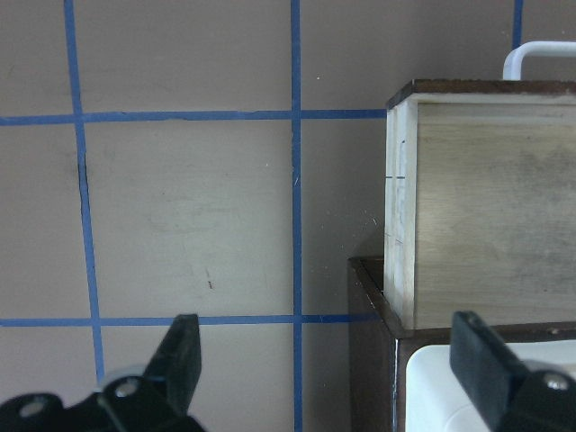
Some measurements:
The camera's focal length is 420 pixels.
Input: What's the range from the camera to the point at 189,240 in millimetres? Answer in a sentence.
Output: It's 478 millimetres away.
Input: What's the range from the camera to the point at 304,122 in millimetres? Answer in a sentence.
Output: It's 461 millimetres away.
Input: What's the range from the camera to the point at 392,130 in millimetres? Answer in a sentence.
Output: It's 338 millimetres away.
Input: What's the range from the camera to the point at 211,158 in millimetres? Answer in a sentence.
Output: It's 465 millimetres away.
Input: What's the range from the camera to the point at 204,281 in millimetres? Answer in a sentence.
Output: It's 485 millimetres away.
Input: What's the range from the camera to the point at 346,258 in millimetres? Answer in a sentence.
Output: It's 483 millimetres away.
